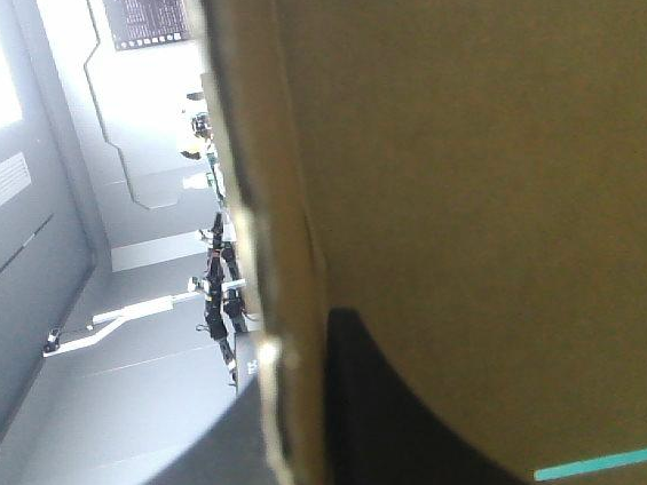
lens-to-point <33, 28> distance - 3.48m
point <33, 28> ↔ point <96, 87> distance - 0.52m
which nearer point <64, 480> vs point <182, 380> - point <64, 480>
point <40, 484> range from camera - 3.10m
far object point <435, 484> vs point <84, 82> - point <84, 82>
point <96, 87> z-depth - 3.84m
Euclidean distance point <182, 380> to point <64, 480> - 0.81m
